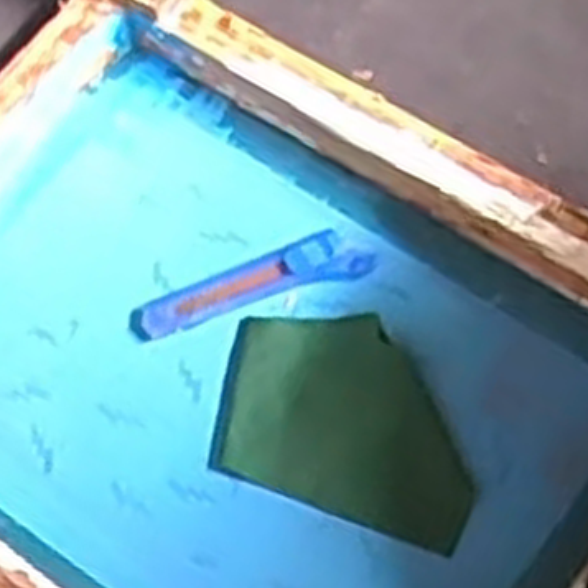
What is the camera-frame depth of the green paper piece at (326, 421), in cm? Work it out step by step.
Edge pixels: (221, 391), (476, 487)
Actual span parallel to the image plane ≈ 14.6 cm
Apparent span = √((476 - 221)² + (487 - 391)²) = 272 px
Focal length ≈ 1310 px
Depth = focal length × actual span / apparent span = 1310 × 14.6 / 272 = 70.3 cm
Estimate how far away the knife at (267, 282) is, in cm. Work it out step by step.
Edge pixels: (129, 326), (371, 253)
Actual span parallel to the image plane ≈ 14.2 cm
Apparent span = √((371 - 129)² + (326 - 253)²) = 253 px
Depth = focal length × actual span / apparent span = 1310 × 14.2 / 253 = 73.5 cm
